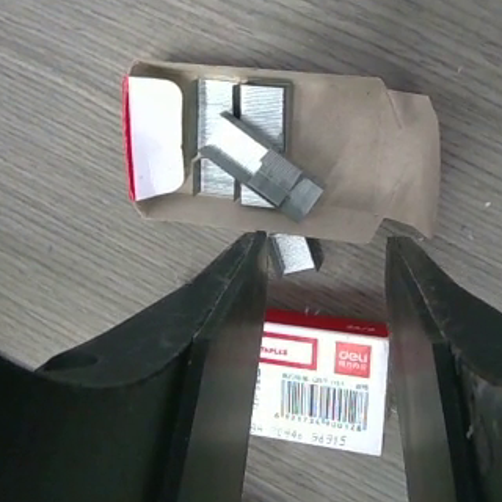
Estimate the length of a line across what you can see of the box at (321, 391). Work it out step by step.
Real size ≈ 3.9 cm
Edges: (315, 444), (331, 318)
Size in pixels = √((331 - 315)² + (444 - 318)²) = 127 px
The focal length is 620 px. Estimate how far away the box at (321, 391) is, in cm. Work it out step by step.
Distance = focal length · real size / size in pixels = 620 · 3.9 / 127 = 19.0 cm
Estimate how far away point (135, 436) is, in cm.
5.1
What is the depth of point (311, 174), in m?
0.173
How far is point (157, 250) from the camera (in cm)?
19.3
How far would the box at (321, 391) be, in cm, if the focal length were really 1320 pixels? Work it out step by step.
Distance = focal length · real size / size in pixels = 1320 · 3.9 / 127 = 40.5 cm
